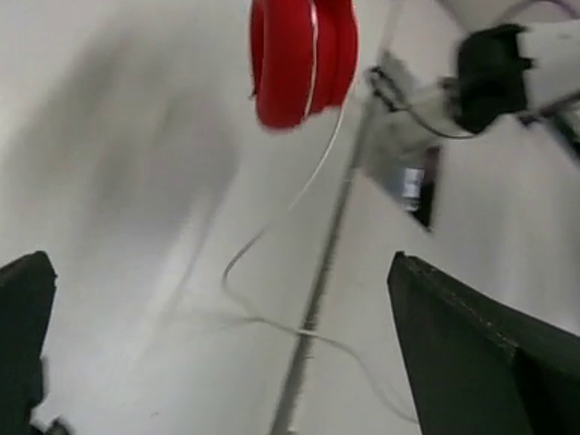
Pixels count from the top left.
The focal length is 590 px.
Of point x=26, y=134 and point x=240, y=221, the one nearer the lens is point x=26, y=134.
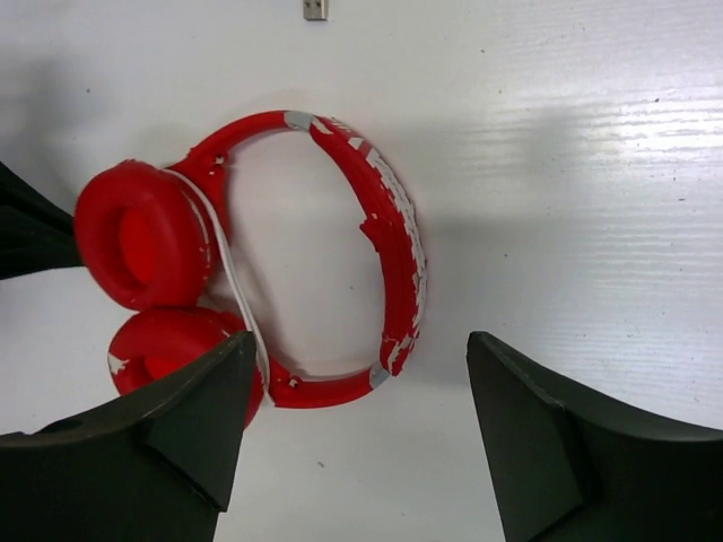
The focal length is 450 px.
Of point x=260, y=122 and point x=296, y=503, the one nearer the lens is point x=260, y=122.
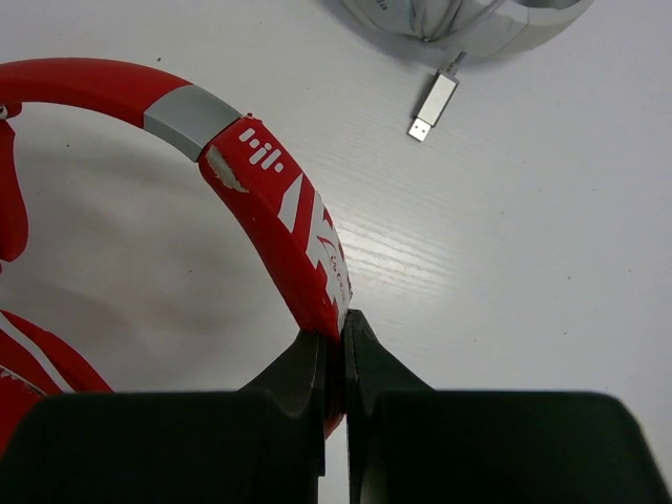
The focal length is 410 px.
Of point x=436, y=375 and point x=114, y=306, the one nearer the lens is point x=114, y=306.
